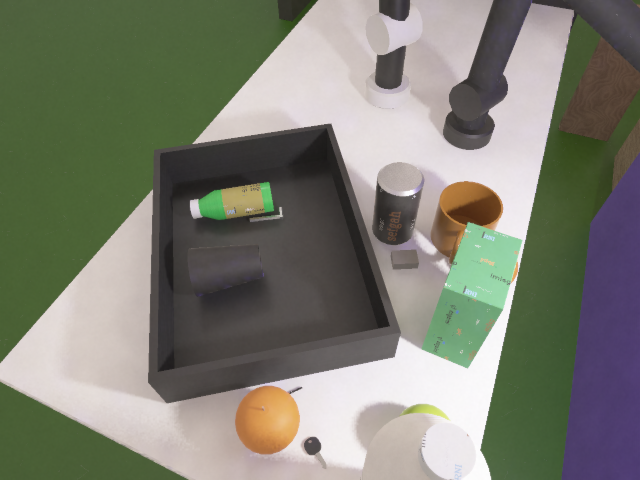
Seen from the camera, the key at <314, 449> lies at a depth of 55.0 cm.
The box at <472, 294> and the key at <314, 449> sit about 26.1 cm from each other.
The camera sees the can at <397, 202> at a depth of 64.7 cm.
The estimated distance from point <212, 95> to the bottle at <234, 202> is 157.2 cm.
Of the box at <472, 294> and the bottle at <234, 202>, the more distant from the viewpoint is the bottle.
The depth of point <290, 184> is 81.2 cm.
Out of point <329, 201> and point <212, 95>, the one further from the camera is point <212, 95>.
